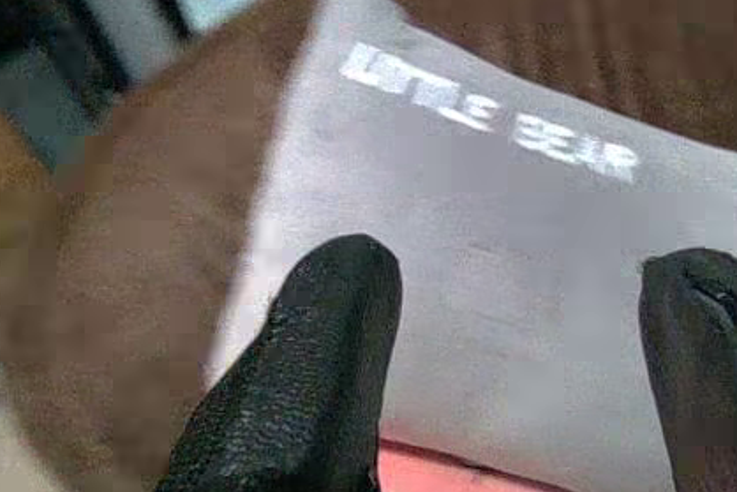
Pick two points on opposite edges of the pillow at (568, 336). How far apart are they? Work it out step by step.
Actual size ≈ 21.0 cm
Edge pixels: (523, 476), (639, 123)
Size in pixels = √((639 − 523)² + (476 − 123)²) = 372 px
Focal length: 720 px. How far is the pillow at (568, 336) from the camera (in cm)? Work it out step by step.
Distance = focal length × actual size ÷ size in pixels = 720 × 21.0 ÷ 372 = 40.6 cm
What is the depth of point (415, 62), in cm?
39.9
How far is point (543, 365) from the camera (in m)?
0.372
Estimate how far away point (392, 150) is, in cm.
38.3
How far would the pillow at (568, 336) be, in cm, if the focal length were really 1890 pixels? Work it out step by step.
Distance = focal length × actual size ÷ size in pixels = 1890 × 21.0 ÷ 372 = 106.7 cm
